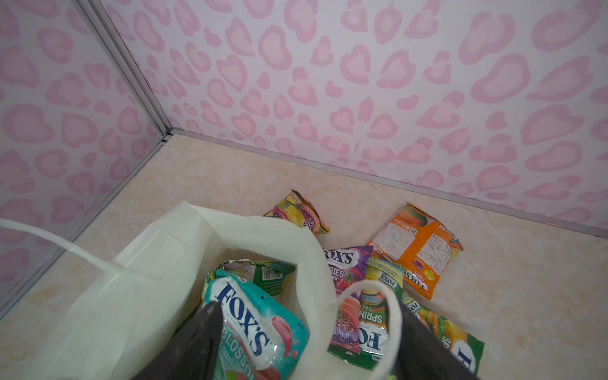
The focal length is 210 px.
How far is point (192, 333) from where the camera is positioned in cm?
7.3

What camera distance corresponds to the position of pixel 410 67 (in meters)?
0.369

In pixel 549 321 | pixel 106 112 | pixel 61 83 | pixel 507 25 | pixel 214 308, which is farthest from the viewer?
pixel 106 112

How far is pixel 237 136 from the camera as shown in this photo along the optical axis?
63.0 cm

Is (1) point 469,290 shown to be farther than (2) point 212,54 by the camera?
No

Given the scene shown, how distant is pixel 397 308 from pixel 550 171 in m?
0.569

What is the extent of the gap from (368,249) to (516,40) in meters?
0.361

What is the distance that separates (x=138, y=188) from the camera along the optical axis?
21.22 inches

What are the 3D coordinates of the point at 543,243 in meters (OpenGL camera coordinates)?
(0.509, -0.102, -0.445)

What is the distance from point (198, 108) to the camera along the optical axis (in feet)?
1.953

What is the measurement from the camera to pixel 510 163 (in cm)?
43.3

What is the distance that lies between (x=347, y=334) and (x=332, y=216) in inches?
8.80

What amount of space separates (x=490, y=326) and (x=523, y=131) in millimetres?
326

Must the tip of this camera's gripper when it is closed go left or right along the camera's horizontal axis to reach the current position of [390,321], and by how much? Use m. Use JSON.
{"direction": "right", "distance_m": 0.035}

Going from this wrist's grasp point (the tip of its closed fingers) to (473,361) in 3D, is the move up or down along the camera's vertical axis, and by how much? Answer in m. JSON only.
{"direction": "down", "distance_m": 0.187}

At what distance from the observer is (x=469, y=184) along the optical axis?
0.500 metres

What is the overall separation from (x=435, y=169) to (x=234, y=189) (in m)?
0.487

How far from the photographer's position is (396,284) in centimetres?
35.4

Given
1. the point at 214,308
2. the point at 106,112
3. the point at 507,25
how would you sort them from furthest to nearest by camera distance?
the point at 106,112, the point at 507,25, the point at 214,308

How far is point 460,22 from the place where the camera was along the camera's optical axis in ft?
1.014

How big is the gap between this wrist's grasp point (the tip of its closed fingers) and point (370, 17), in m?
0.406

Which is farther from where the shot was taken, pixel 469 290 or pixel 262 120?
pixel 262 120

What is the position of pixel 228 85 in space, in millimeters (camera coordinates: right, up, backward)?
(-175, 237, -509)

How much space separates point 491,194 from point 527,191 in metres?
0.059

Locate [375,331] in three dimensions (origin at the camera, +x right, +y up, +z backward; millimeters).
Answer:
(114, -200, -325)

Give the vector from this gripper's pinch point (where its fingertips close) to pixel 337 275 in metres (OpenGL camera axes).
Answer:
(0.062, -0.086, -0.275)
